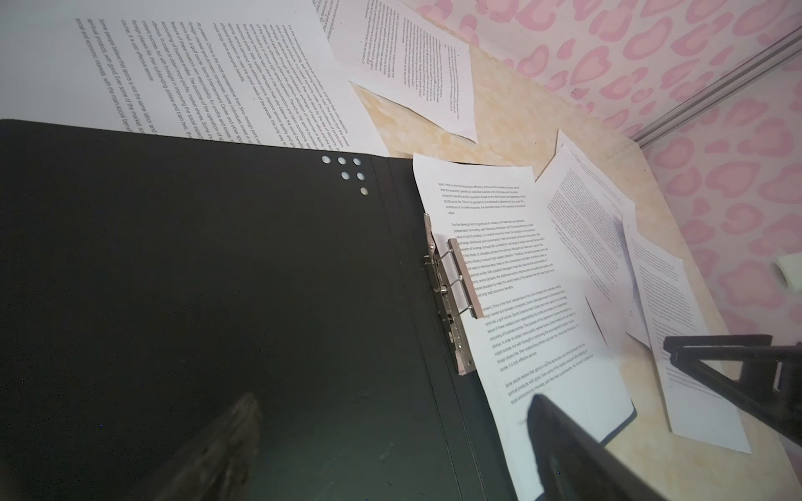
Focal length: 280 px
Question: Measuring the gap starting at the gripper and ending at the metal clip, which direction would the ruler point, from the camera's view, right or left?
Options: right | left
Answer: right

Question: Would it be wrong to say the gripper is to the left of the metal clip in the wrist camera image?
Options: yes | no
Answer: no

